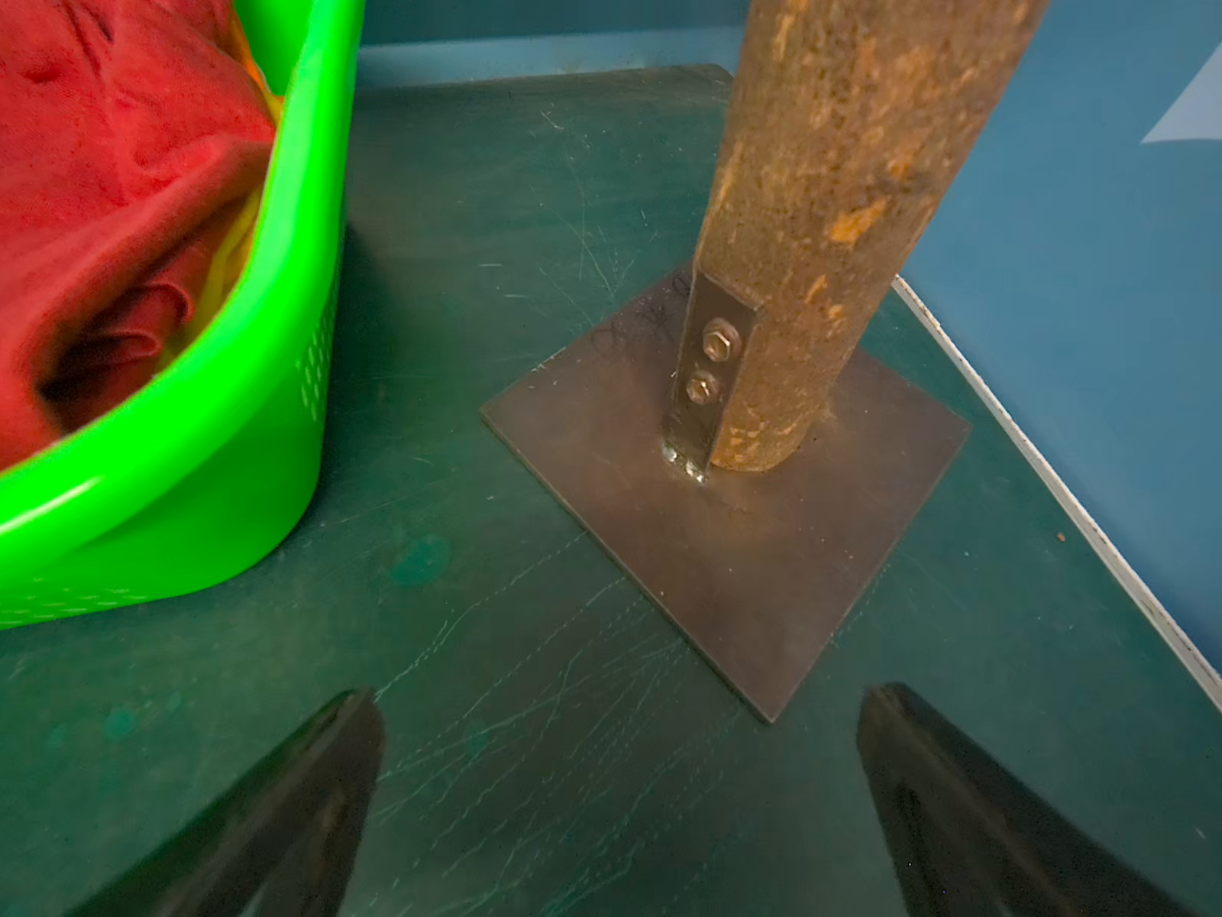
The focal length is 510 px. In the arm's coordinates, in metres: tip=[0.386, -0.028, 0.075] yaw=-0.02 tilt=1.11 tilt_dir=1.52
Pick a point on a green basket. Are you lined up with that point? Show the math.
Green basket: pixel (208, 437)
Going straight down, the gripper lands at: (597, 782)
Error right in the image ≈ -0.080 m
Error up in the image ≈ 0.044 m
Image right, in the arm's axes = (cos(yaw), sin(yaw)) = (cos(-0.02), sin(-0.02)) = (1.000, -0.020)
Image up, in the arm's axes = (-sin(yaw), cos(yaw)) = (0.020, 1.000)
Move = error right × image right + error up × image up = -0.080 × (1.000, -0.020) + 0.044 × (0.020, 1.000) = (-0.079, 0.046) m
New position = tip + move = (0.386, -0.028) + (-0.079, 0.046) = (0.307, 0.018) m
Length of the move = √((-0.079)² + 0.046²) = 0.091 m
Lined up (within 0.02 m)? 0.091 ≥ 0.02, so no
